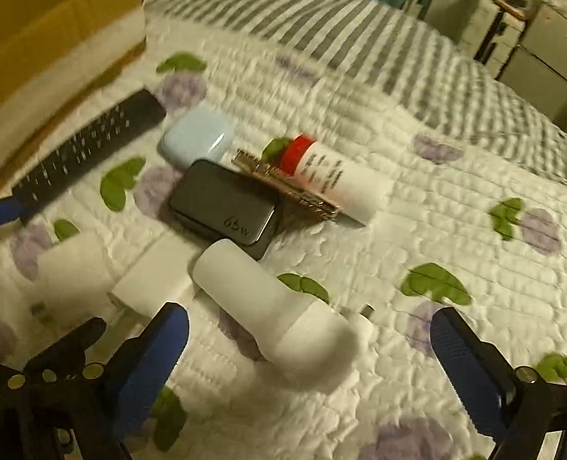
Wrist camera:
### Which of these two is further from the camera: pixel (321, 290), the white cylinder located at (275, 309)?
The farther one is pixel (321, 290).

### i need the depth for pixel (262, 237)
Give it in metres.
It's 0.184 metres away.

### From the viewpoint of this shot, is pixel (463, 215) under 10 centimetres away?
Nope

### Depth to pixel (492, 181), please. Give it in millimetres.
213 millimetres.

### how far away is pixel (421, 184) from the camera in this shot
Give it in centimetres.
22.4 centimetres from the camera.

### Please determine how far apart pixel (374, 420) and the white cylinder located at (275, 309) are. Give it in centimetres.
~8.3 centimetres

